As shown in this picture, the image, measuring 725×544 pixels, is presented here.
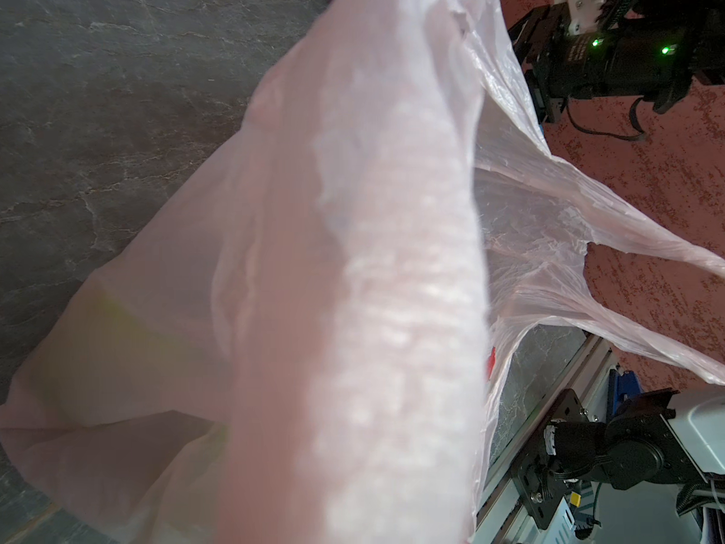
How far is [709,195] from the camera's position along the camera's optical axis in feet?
1.55

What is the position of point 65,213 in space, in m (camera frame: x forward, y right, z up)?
(0.223, -0.220, 0.040)

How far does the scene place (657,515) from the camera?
1.664 feet

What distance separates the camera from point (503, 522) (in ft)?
1.13

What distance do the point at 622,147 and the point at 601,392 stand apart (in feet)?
1.32

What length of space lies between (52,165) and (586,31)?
48.8cm

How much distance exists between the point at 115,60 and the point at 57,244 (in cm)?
17.8

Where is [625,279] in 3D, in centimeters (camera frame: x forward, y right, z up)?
(57.5, 49.2, -1.3)

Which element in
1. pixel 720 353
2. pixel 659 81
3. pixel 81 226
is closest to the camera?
pixel 81 226

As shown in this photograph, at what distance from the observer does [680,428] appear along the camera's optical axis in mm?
285

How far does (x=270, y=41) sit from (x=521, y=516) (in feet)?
2.06

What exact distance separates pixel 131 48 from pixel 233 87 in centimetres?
9.3

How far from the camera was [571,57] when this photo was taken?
0.31 m

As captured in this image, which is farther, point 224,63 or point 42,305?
point 224,63

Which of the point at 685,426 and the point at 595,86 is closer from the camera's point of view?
the point at 685,426

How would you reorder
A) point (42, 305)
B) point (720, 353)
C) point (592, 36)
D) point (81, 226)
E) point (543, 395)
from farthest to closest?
point (720, 353) > point (543, 395) > point (592, 36) > point (81, 226) > point (42, 305)

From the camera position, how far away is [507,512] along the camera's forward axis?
0.35 m

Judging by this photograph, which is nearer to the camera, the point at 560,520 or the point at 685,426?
the point at 685,426

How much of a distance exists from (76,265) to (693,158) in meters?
0.78

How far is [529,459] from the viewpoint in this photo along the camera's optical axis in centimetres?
38.3

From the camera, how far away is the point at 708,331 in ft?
1.67

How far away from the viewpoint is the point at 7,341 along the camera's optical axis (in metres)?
0.19

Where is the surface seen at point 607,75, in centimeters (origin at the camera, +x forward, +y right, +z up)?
(29.8, 23.9, 17.8)
